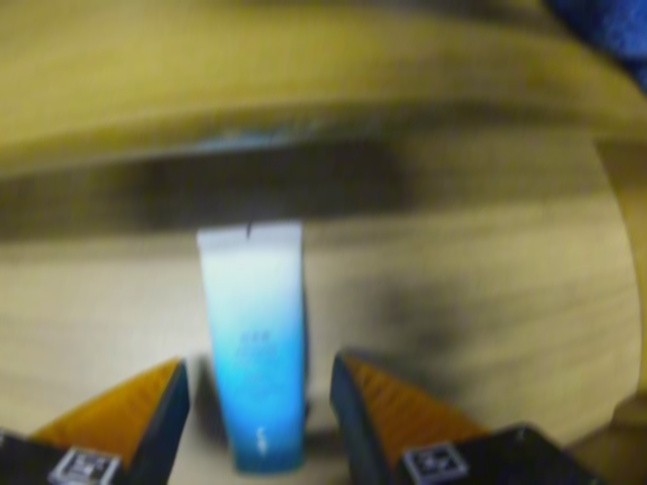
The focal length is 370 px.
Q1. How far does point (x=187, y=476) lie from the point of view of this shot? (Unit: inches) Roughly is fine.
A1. 6

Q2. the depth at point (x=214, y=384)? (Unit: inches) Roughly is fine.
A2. 6

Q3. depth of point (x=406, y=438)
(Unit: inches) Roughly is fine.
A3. 3

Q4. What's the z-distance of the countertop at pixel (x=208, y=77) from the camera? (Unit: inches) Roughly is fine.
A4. 3

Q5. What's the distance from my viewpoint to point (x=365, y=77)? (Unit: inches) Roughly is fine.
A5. 3

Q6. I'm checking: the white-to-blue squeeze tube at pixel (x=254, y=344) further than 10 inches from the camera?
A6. No.

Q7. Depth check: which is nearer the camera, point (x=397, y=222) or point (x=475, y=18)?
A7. point (x=475, y=18)

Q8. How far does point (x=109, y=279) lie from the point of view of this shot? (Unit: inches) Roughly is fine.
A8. 7

